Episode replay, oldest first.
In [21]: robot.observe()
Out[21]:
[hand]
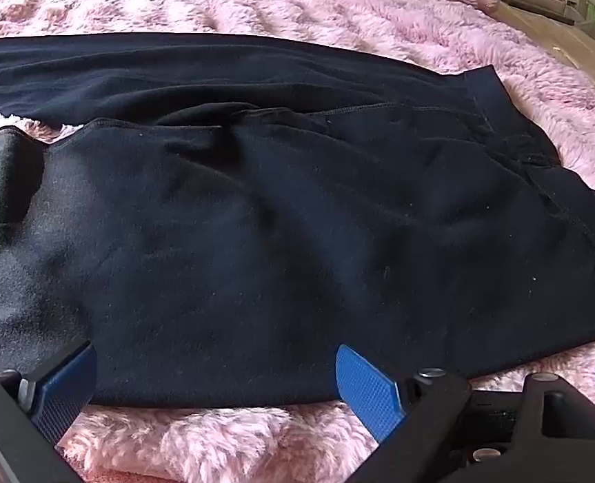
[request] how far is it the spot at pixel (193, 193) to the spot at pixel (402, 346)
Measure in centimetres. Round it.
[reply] about 16 centimetres
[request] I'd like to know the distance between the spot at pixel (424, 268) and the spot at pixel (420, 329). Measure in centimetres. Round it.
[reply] about 4 centimetres
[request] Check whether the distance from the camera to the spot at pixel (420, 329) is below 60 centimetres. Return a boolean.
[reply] true
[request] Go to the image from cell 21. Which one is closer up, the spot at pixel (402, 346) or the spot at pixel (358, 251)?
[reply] the spot at pixel (402, 346)
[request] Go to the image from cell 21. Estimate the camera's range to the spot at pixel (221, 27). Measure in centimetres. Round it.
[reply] about 56 centimetres
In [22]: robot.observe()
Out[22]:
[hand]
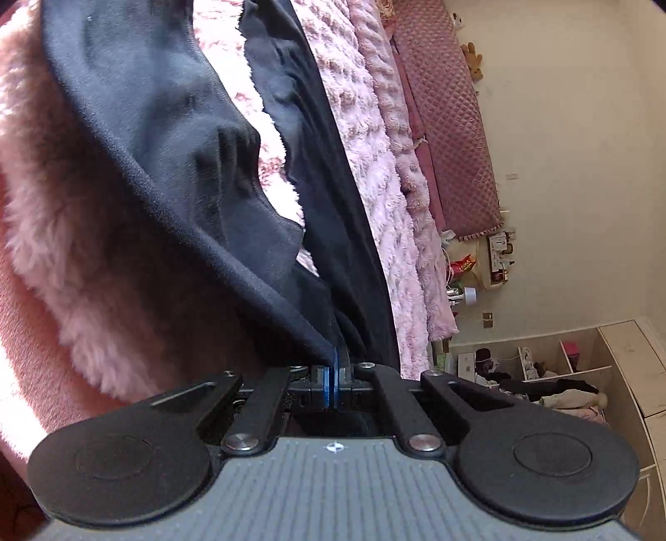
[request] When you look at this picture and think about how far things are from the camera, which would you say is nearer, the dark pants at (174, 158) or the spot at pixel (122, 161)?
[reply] the spot at pixel (122, 161)
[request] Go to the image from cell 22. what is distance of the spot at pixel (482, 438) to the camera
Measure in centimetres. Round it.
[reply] about 6 centimetres
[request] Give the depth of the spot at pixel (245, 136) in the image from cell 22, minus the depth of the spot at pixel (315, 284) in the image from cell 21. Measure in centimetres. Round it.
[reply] -7 centimetres
